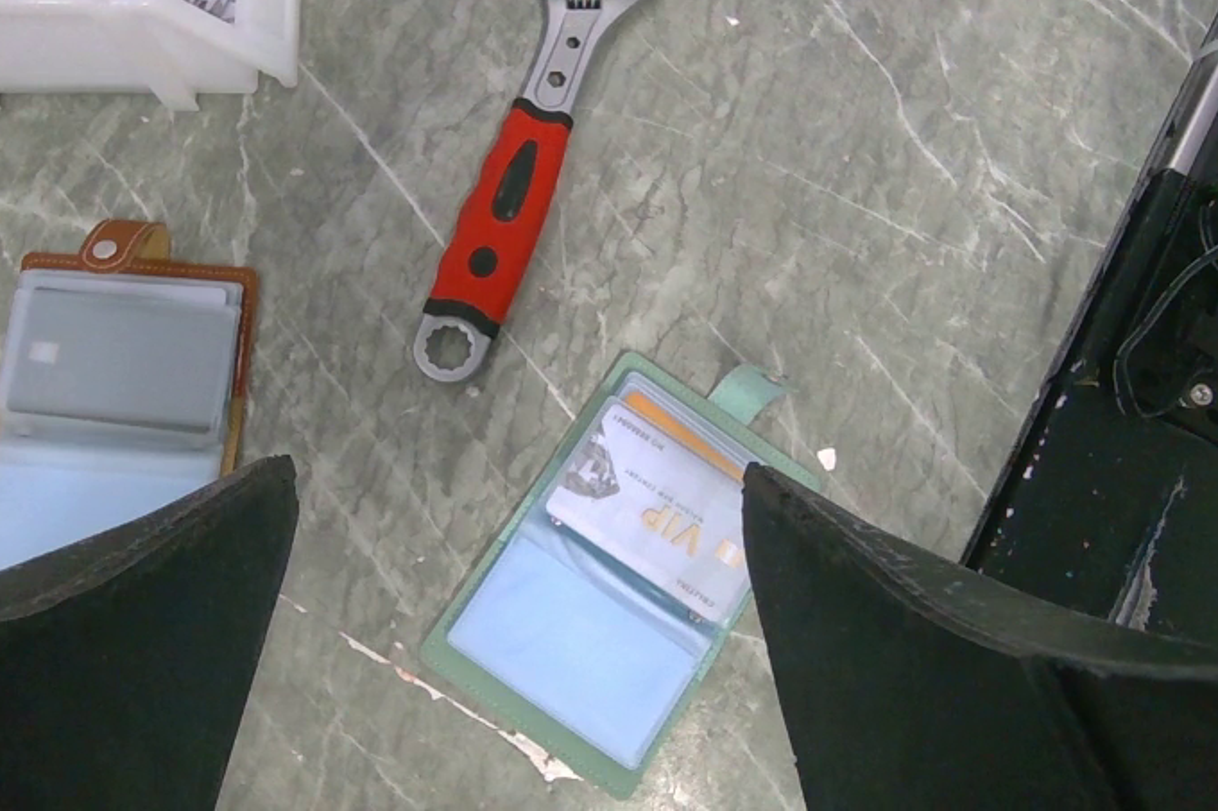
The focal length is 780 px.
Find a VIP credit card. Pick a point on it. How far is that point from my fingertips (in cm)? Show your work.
Where the fingertips would meet: at (516, 477), depth ≈ 14.9 cm
VIP credit card: at (647, 487), depth ≈ 32.4 cm
Forward = object depth - fingertip depth = 32.4 - 14.9 = 17.5 cm
Right of the fingertips ≈ 4.8 cm
Down from the fingertips ≈ 2.5 cm
Total distance = sqrt(forward^2 + right^2 + down^2) = sqrt(17.5^2 + 4.8^2 + 2.5^2) = 18.3 cm
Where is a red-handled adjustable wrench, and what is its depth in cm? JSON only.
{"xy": [509, 201], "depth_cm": 34.2}
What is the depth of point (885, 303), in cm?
36.0
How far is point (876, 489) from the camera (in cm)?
34.5
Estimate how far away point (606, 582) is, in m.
0.321
